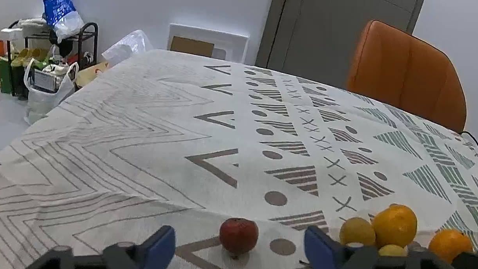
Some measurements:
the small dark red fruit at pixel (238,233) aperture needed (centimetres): 2.3
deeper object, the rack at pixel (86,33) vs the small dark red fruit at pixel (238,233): rack
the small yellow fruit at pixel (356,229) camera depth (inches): 7.5
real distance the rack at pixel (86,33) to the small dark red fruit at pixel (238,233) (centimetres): 178.1
